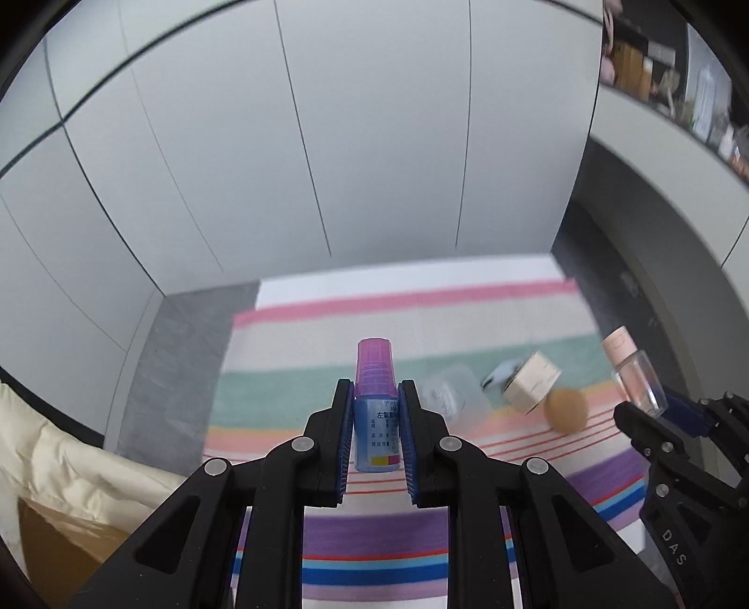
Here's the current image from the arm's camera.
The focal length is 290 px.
**The purple cap near (376, 368) or the tan sponge, which one is longer in real life?**
The tan sponge.

**Which side of the image would the striped cloth near (422, 323) move toward on its way to the tan sponge, the left or the right?**
Right.

**With respect to the camera, is the purple cap near (376, 368) moved farther or closer when it's brought to the tan sponge?**
Farther.

**Seen from the wrist camera, is moving the purple cap near (376, 368) toward the tan sponge a move to the right or to the left?**
Right.

**Taking the cream box near (532, 382) as the fixed target, in which direction, right or left, must the purple cap near (376, 368) travel within the frame?**
Right.

**The purple cap near (376, 368) is fixed. To meet it, should the cream box near (532, 382) go farther from the camera or closer to the camera? Reply with one of those two words.**
Closer.

**In camera depth, does carrying the purple cap near (376, 368) to the striped cloth near (422, 323) take it farther from the lens or closer to the lens?**
Farther.

